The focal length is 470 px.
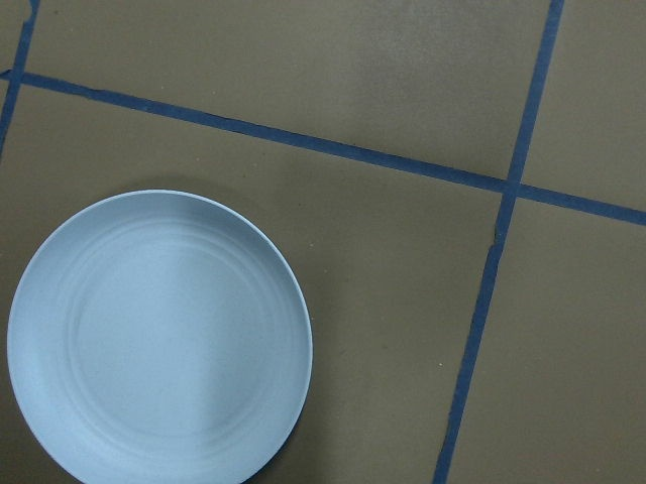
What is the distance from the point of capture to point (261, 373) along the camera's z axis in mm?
351

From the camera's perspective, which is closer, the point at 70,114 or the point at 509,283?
the point at 509,283

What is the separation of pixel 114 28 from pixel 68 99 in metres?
0.067

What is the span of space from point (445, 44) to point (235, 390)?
1.003 feet

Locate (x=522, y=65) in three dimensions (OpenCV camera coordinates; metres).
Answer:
(0.148, -0.131, 0.347)

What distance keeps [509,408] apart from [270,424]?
17.7 centimetres

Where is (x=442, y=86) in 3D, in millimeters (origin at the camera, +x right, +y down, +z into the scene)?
(89, -116, 351)

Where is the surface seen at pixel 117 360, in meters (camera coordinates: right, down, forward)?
(-0.159, 0.093, 0.359)

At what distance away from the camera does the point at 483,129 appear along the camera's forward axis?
0.348m

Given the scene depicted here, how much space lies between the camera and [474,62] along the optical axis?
13.77 inches

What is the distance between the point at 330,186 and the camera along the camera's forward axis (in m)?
0.356

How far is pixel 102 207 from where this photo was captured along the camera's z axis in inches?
13.45

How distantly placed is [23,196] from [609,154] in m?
0.452

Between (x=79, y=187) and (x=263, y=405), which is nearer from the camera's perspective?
(x=263, y=405)

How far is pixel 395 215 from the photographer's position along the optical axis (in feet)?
1.154

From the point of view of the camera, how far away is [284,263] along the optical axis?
331 mm

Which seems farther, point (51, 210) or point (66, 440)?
point (51, 210)

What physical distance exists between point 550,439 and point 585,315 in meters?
0.095

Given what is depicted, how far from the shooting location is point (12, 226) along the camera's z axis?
37.4 centimetres

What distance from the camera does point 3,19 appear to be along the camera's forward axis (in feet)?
1.230

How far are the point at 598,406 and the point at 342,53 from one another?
0.325m
